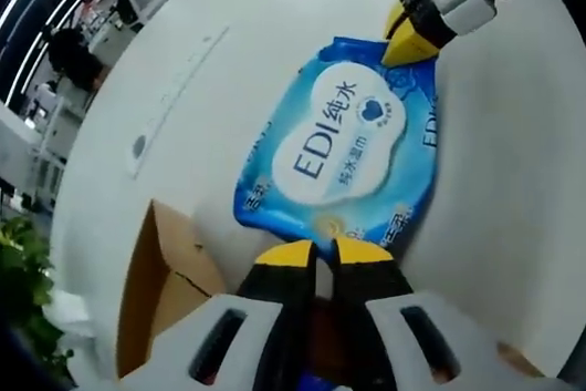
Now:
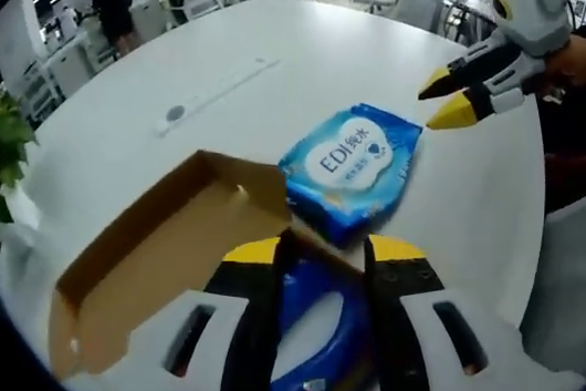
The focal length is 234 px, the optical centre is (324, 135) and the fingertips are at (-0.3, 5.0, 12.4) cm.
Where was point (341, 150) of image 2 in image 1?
[320, 132]
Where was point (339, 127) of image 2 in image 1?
[310, 93]
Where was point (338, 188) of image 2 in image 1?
[334, 203]
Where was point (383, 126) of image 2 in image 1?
[376, 66]
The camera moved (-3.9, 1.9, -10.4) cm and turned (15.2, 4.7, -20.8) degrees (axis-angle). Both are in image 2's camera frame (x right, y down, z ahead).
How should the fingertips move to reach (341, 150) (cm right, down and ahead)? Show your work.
Match in image 1: (320, 132)
Lens distortion: small
Without the rotation = (320, 132) rotated by (-15.2, -4.7, 20.8) degrees = (291, 189)
Parallax in x = 291 - 341 = -50 px
Pixels from centre = 291 - 324 = -33 px
Depth = (focal length * move right - pixels from centre * move ahead) / parallax = (234 * (-3.9) - (-33) * (-10.4)) / (-50) = (-912.6 - 343.2) / (-50) = -1255.8 / (-50) = 25.1 cm
Right of the camera ≈ 1.7 cm
Down from the camera ≈ 1.5 cm
From the fingertips = (right, down, depth) - fingertips = (1.7, 1.5, 25.1) - (-0.3, 5.0, 12.4) = (2.0, -3.5, 12.7) cm
Between the fingers? no
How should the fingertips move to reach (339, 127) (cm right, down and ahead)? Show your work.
Match in image 1: (310, 93)
Lens distortion: small
Without the rotation = (310, 93) rotated by (-15.2, -4.7, 20.8) degrees = (296, 149)
Parallax in x = 296 - 339 = -43 px
Pixels from centre = 296 - 324 = -28 px
Depth = (focal length * move right - pixels from centre * move ahead) / parallax = (234 * (-3.9) - (-28) * (-10.4)) / (-43) = (-912.6 - 291.2) / (-43) = -1203.8 / (-43) = 28.0 cm
Right of the camera = (x - centre x) * depth / focal length = (339 - 324) * 28.0 / 234 = 1.8 cm
Down from the camera = (y - centre y) * depth / focal length = (127 - 135) * 28.0 / 234 = -1.0 cm
From the fingertips = (right, down, depth) - fingertips = (1.8, -1.0, 28.0) - (-0.3, 5.0, 12.4) = (2.1, -6.0, 15.6) cm
Between the fingers? no
